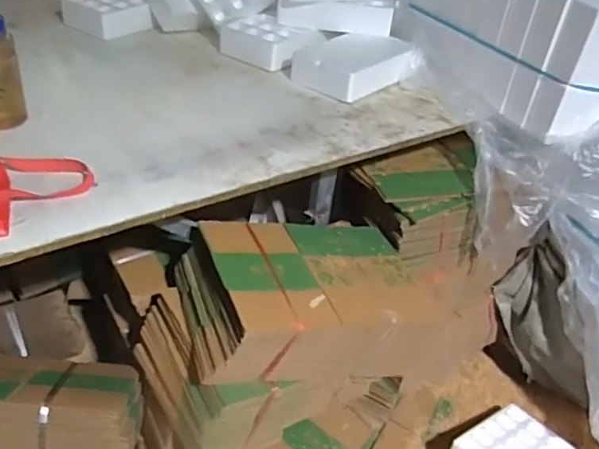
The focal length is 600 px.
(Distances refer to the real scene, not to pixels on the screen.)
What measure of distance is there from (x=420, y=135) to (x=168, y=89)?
0.591 metres

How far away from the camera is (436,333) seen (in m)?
1.584

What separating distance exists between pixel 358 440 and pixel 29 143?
3.719 ft

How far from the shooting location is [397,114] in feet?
4.674

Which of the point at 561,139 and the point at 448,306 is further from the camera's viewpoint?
the point at 448,306

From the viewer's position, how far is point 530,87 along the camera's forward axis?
1382 millimetres

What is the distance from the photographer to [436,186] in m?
1.402

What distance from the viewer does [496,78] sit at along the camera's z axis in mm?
1593

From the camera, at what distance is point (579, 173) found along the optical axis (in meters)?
1.360

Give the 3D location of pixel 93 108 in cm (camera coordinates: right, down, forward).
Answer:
(-44.5, -24.9, 126.5)

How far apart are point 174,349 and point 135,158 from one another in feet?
1.244

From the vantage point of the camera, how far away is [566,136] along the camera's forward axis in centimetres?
137.6

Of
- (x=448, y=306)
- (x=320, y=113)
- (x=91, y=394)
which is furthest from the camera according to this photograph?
(x=448, y=306)

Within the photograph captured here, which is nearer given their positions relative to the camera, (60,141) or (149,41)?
(60,141)

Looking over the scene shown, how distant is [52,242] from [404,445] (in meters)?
1.129

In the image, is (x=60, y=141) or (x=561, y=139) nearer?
(x=60, y=141)

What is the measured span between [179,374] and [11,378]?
1.112ft

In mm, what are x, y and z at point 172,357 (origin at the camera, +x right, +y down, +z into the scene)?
(-253, 264, 1172)

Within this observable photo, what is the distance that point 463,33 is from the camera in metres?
1.591

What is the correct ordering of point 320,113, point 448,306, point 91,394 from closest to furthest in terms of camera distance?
point 91,394, point 320,113, point 448,306

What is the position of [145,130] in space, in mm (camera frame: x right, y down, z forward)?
(-315, -192, 1202)

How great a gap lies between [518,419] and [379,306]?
777 millimetres

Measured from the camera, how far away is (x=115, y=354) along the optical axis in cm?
167.2
